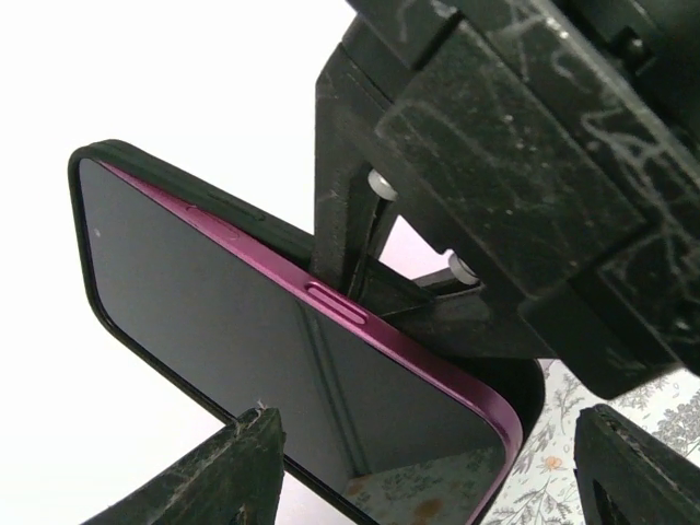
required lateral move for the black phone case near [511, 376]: right
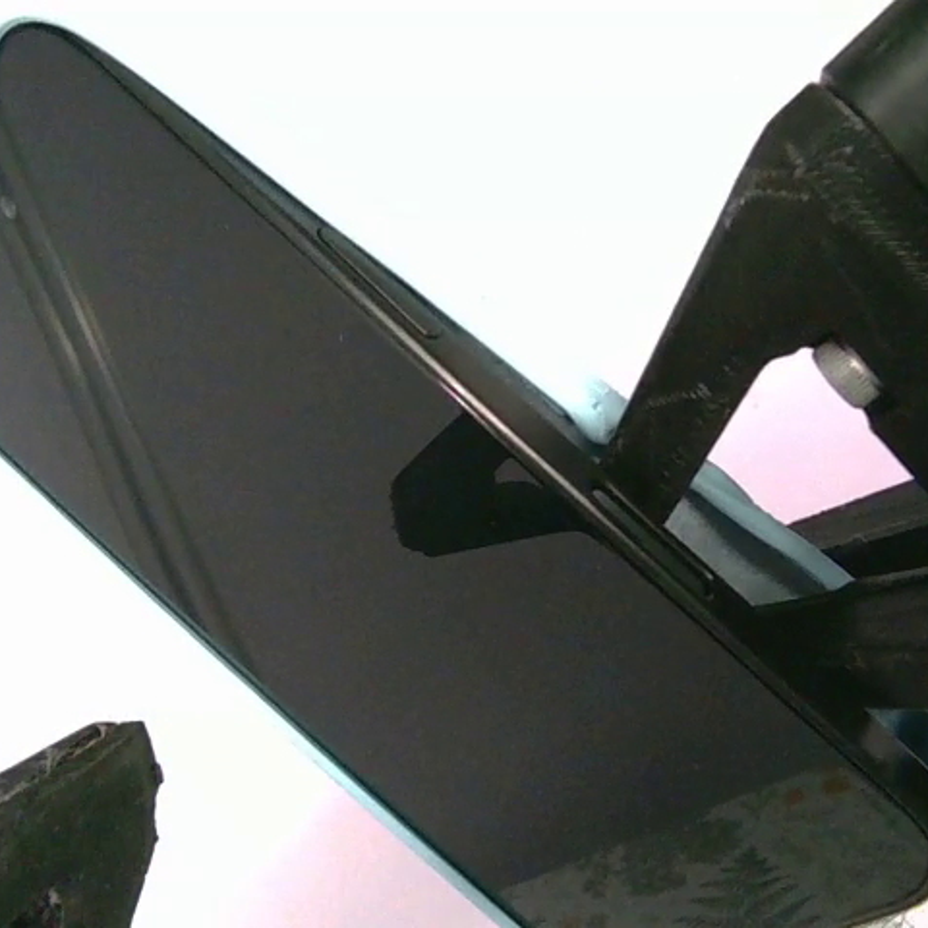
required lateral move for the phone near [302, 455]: left
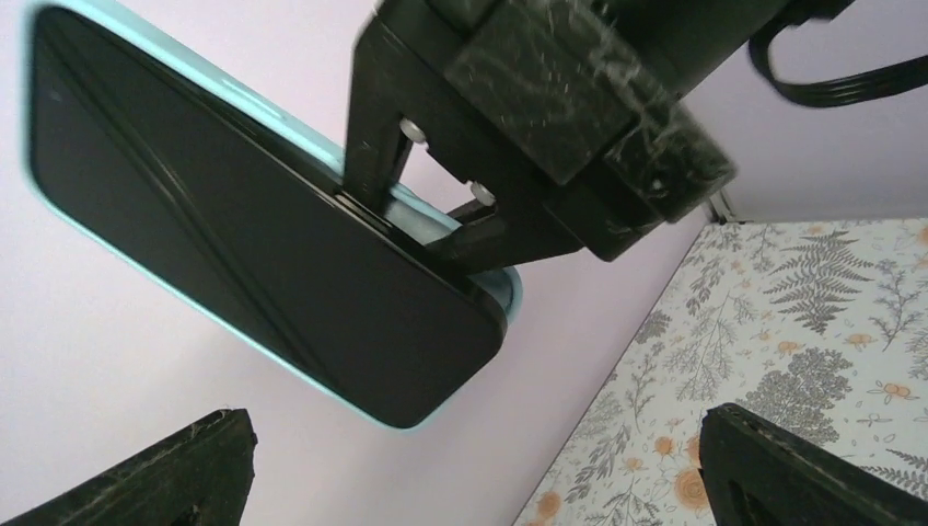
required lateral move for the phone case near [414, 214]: left
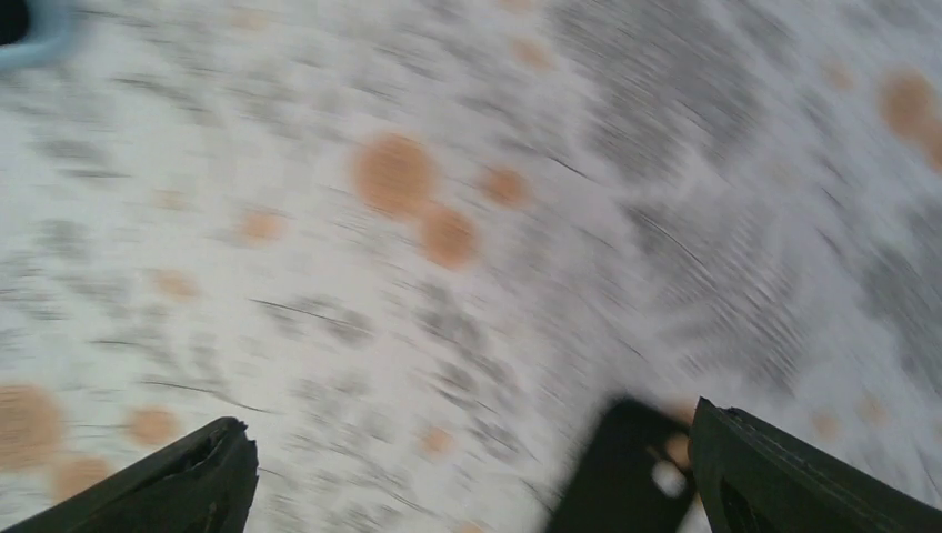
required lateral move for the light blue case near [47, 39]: left
